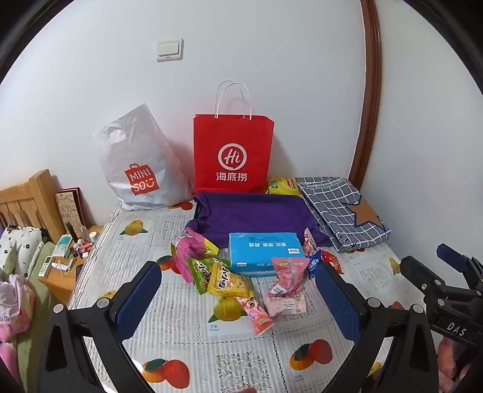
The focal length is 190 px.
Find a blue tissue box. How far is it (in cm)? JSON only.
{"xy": [250, 251], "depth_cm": 35.9}
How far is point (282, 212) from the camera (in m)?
0.573
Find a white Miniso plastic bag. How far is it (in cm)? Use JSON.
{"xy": [141, 168], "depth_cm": 46.1}
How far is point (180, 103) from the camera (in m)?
0.526
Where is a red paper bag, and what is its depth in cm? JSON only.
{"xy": [232, 145], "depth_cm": 51.5}
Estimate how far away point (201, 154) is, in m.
0.522
